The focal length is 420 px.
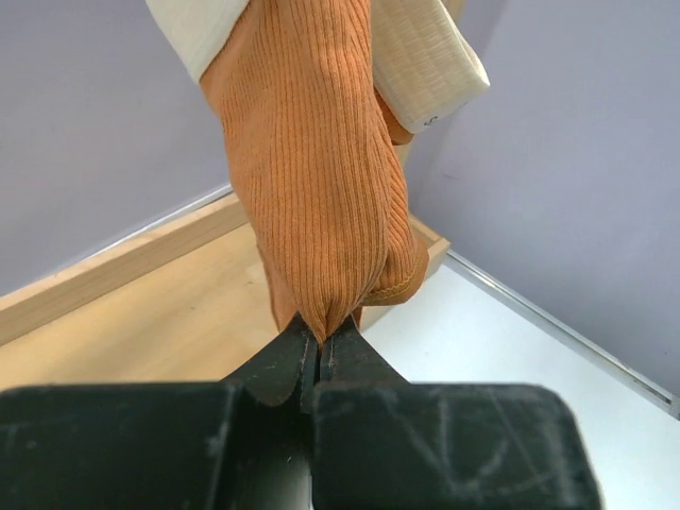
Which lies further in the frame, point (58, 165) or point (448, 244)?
point (448, 244)

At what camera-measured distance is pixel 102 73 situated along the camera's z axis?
396 mm

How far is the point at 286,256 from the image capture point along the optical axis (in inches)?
4.20

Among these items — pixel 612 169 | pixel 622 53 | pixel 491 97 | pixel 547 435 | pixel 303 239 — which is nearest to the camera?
pixel 547 435

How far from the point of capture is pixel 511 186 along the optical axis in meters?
0.548

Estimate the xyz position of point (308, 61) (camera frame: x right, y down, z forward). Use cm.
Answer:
(-0.9, -5.0, 10.3)

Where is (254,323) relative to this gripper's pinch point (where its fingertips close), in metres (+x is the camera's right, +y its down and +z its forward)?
(-0.094, 0.054, 0.319)

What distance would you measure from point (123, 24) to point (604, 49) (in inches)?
18.45

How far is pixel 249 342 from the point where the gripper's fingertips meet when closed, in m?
0.325

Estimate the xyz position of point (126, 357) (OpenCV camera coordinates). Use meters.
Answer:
(-0.219, 0.098, 0.418)

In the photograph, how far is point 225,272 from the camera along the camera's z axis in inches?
20.01

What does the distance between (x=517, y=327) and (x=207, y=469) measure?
55.7cm

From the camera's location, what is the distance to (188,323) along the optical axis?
0.455m

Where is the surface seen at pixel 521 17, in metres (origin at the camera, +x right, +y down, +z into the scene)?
(0.192, -0.263, 0.444)

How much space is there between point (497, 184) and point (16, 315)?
56.9cm

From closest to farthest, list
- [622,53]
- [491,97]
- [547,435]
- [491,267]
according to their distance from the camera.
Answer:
[547,435], [622,53], [491,97], [491,267]

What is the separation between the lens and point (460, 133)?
55.6 centimetres

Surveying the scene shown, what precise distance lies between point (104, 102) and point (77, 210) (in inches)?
4.91

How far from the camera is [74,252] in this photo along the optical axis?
1.579ft

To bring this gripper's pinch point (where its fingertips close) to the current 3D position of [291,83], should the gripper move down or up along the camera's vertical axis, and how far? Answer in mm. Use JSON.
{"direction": "up", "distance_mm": 62}

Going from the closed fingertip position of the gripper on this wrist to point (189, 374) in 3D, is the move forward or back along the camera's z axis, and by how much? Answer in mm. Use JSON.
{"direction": "forward", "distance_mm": 268}

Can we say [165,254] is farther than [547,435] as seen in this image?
Yes

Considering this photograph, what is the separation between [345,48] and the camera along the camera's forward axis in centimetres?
10.3

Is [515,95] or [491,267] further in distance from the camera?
[491,267]

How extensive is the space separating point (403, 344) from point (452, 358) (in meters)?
0.059

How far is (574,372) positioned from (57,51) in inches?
24.97

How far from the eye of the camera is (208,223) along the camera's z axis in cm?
51.6
